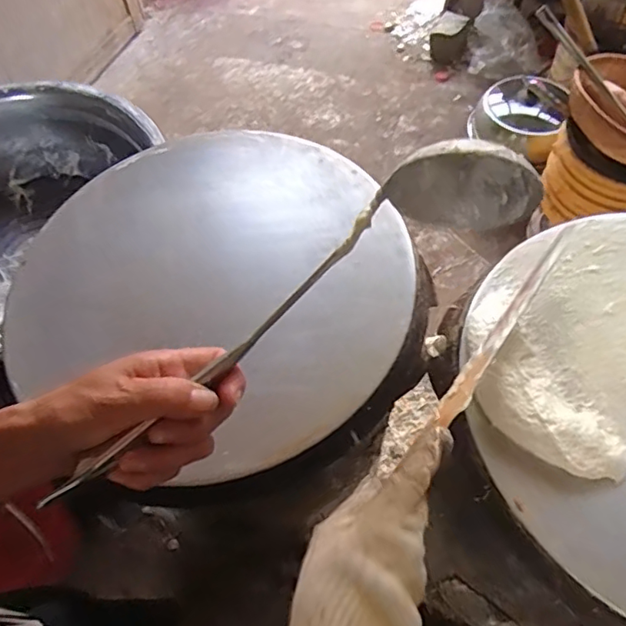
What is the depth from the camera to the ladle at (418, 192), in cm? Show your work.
Opposite edges: (38, 503), (543, 195)
True size across the view ≈ 36.5 cm
Apparent size = sqrt((543 - 38)^2 + (503 - 195)^2) = 592 px
Focal length ≈ 550 px
Distance from the camera = focal length * true size / apparent size = 550 * 36.5 / 592 = 33.9 cm
